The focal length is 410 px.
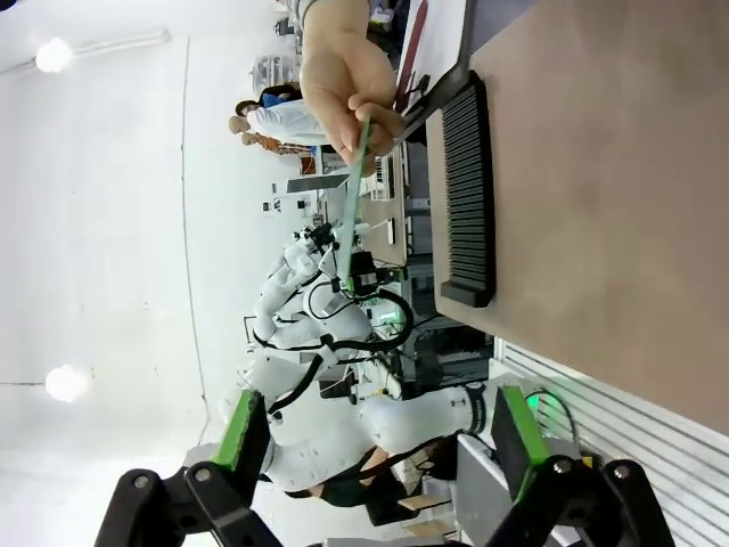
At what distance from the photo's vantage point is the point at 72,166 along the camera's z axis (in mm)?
4321

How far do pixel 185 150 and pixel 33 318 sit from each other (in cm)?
317.3

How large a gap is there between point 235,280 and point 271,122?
2.609 meters

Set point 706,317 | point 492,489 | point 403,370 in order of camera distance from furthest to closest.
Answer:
1. point 403,370
2. point 492,489
3. point 706,317

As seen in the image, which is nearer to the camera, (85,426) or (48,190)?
(48,190)

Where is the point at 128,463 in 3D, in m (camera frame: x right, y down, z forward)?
(-2.863, 2.167, 3.989)

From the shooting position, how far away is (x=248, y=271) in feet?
17.072

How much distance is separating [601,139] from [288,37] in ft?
18.854

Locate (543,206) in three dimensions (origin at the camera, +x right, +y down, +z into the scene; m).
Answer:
(0.286, -0.122, 0.611)

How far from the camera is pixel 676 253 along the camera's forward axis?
14.24 inches

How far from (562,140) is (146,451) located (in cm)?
536.1

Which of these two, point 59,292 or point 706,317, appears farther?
point 59,292

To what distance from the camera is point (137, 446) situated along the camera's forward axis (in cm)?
438.4

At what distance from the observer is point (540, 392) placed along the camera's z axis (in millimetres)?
865

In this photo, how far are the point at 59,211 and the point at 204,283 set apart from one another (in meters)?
2.319

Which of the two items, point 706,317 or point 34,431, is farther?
point 34,431

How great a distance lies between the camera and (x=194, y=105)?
4810 millimetres

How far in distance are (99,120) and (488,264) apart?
5.713 m

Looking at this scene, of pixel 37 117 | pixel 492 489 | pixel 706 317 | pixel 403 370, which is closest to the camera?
pixel 706 317

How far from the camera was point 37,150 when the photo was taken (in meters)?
4.109

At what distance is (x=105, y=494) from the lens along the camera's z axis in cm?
335.3

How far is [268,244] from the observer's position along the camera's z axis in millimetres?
5241

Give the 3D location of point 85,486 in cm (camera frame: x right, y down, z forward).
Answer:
(-314.3, 227.6, 339.7)
